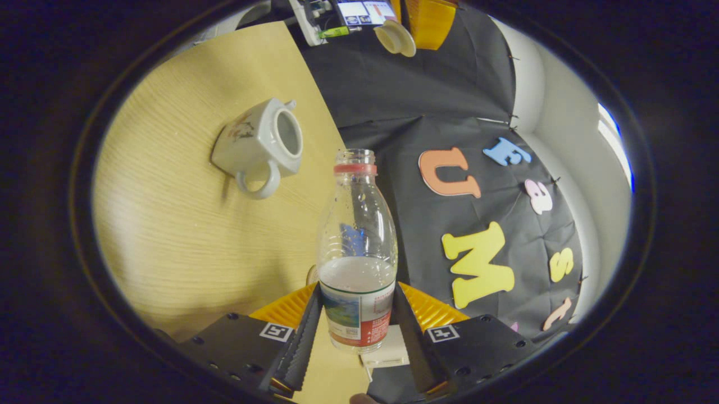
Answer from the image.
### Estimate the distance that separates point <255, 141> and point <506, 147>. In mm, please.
The vector from point <255, 141> to point <506, 147> has a length of 1445 millimetres.

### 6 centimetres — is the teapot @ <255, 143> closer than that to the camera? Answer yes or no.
no

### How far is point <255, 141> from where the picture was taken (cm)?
The distance between the lens and point <255, 141> is 12 centimetres.

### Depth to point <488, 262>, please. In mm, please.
The z-distance from the camera to point <488, 262> is 564 millimetres.

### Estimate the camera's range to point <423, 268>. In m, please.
Seen from the camera, point <423, 268> lies at a depth of 0.60 metres.

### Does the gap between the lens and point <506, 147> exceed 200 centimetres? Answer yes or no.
no

